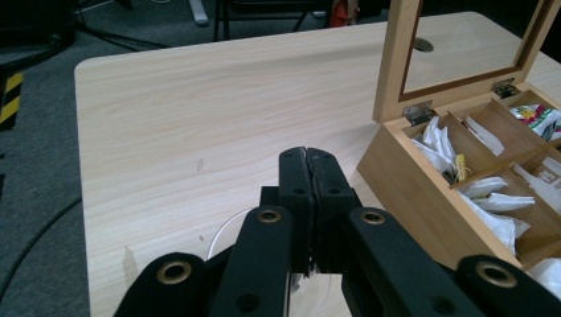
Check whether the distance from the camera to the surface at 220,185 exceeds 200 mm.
yes
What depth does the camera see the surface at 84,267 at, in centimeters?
about 81.9 cm
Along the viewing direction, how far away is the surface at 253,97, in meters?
about 0.383 m
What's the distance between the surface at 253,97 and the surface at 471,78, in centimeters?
about 25.5 cm
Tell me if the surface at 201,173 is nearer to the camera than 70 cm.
yes
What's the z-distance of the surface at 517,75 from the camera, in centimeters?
about 33.7 cm
